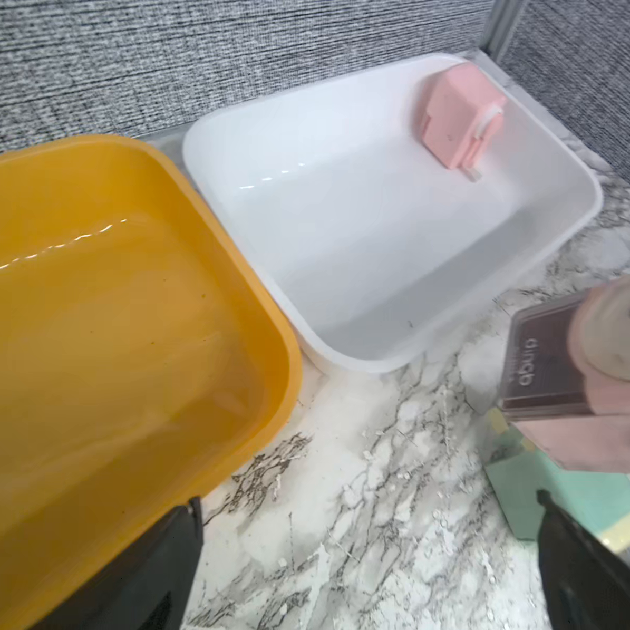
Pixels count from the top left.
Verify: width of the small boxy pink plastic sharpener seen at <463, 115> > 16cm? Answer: No
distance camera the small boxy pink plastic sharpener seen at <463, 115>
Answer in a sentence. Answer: From the lens, the small boxy pink plastic sharpener seen at <463, 115> is about 36.3cm away.
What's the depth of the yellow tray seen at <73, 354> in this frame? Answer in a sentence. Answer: The depth of the yellow tray seen at <73, 354> is 24.4cm.
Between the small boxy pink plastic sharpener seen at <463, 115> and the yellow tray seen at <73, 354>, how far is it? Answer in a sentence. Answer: The distance separating the yellow tray seen at <73, 354> and the small boxy pink plastic sharpener seen at <463, 115> is roughly 39.5cm.
